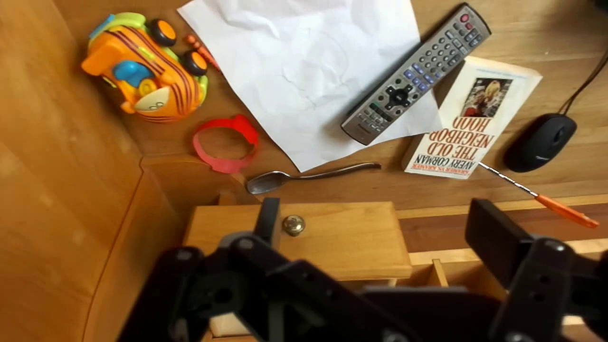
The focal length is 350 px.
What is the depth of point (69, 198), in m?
0.348
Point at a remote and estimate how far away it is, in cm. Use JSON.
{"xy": [463, 32], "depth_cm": 37.3}
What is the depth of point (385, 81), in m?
0.408
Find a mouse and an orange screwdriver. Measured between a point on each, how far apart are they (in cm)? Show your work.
Mouse: pixel (543, 139), depth ≈ 48.0 cm
Orange screwdriver: pixel (564, 210), depth ≈ 52.1 cm
Difference in the image plane ≈ 11.8 cm
Depth difference = 52.1 - 48.0 = 4.1 cm
Distance = √(difference in the image plane² + depth difference²) = √(11.8² + 4.1²) = 12.5 cm
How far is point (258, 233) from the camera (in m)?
0.126
